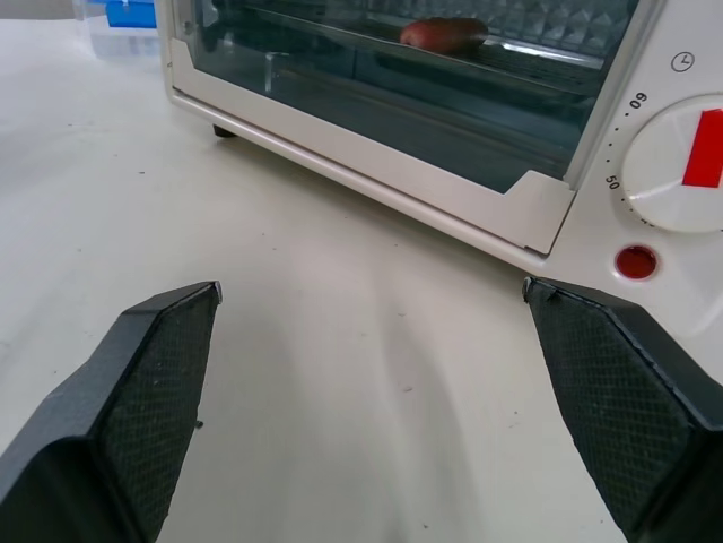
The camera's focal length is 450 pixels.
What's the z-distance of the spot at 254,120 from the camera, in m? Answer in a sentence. The spot at 254,120 lies at roughly 0.257 meters from the camera.
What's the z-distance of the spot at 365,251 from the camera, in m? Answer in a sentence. The spot at 365,251 lies at roughly 0.234 meters from the camera.
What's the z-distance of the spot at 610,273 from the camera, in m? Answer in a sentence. The spot at 610,273 lies at roughly 0.176 meters from the camera.
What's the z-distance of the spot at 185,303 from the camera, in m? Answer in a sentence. The spot at 185,303 lies at roughly 0.084 meters from the camera.
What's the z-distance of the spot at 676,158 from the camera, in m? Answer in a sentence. The spot at 676,158 lies at roughly 0.143 meters from the camera.
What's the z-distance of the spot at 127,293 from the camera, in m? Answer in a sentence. The spot at 127,293 lies at roughly 0.188 meters from the camera.
